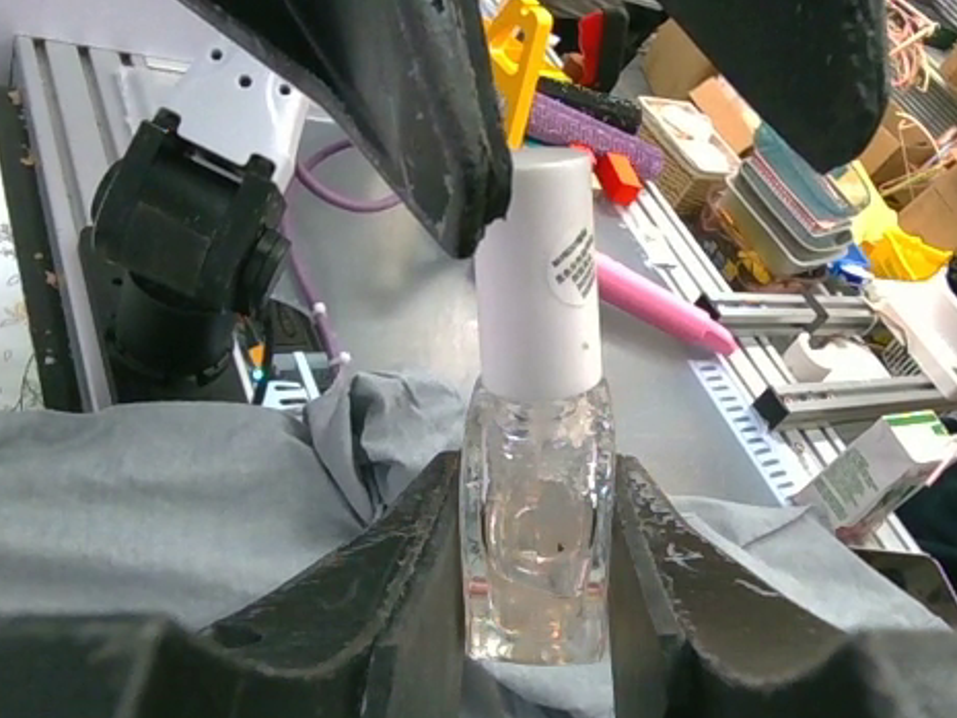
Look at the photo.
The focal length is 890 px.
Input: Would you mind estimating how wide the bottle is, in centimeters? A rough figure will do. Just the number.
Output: 2
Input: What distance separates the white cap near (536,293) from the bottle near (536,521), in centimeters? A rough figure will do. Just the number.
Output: 3
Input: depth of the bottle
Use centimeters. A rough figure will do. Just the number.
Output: 12
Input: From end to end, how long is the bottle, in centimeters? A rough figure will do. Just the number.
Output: 7
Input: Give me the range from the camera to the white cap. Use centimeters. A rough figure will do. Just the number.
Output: 11
